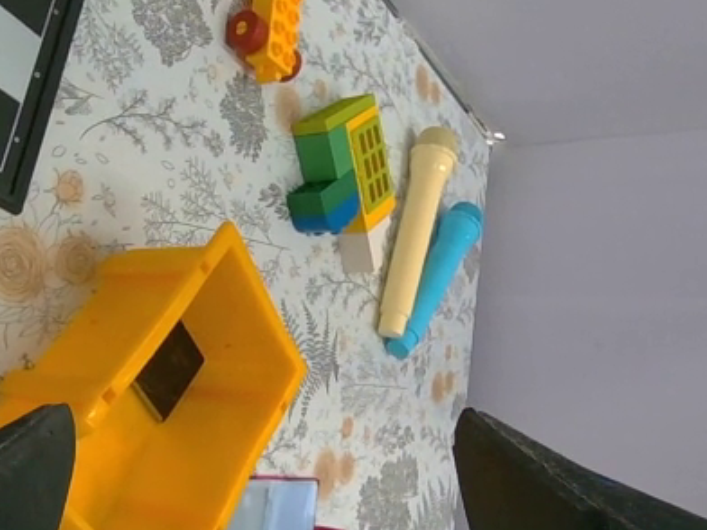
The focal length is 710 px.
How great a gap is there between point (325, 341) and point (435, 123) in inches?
13.78

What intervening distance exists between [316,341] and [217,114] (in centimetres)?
21.5

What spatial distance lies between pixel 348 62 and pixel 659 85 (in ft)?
1.404

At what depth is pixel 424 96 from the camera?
833mm

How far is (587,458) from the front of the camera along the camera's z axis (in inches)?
36.68

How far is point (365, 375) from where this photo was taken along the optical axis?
695mm

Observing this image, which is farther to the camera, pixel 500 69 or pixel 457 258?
pixel 500 69

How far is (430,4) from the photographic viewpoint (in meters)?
0.771

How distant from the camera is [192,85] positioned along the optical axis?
0.471 metres

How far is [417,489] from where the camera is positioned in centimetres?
81.5

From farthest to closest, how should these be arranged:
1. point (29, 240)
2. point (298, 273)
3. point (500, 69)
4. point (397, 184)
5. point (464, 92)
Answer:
point (464, 92) → point (500, 69) → point (397, 184) → point (298, 273) → point (29, 240)

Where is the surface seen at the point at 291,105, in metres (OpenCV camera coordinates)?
(-0.051, -0.128, 0.582)

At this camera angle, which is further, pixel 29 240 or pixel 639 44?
pixel 639 44

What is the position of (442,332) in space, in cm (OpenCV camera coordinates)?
(10.9, 8.5, 88.8)

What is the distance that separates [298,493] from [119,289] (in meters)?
0.275

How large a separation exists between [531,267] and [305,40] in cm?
55.3

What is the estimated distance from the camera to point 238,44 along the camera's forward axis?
1.656ft

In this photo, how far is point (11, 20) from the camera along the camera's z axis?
0.324 metres

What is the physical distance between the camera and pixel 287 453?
0.568m

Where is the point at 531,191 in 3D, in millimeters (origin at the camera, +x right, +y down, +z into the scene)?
(254, -103, 1073)

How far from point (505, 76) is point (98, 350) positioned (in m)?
0.708

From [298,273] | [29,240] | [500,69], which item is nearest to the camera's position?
[29,240]

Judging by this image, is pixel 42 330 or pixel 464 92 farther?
pixel 464 92
